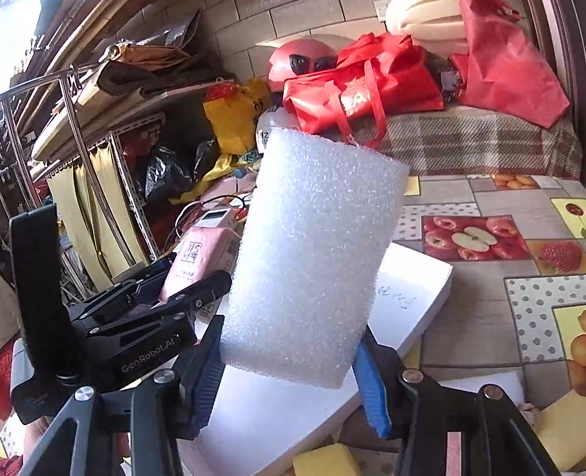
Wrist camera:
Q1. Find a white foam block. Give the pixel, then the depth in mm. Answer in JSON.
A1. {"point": [314, 258], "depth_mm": 89}

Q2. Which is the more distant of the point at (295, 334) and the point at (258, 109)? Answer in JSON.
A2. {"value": "point at (258, 109)"}

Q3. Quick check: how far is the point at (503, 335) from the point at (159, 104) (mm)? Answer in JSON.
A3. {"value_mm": 1060}

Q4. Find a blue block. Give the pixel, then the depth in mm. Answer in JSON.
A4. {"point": null, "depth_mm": null}

